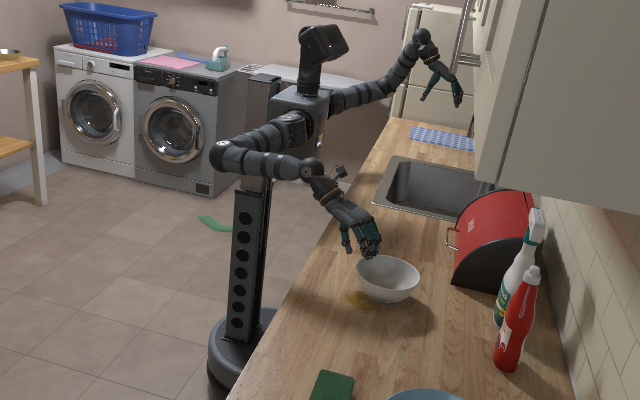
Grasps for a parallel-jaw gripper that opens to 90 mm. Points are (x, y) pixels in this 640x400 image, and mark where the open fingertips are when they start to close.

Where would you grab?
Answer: [[512, 278], [549, 288]]

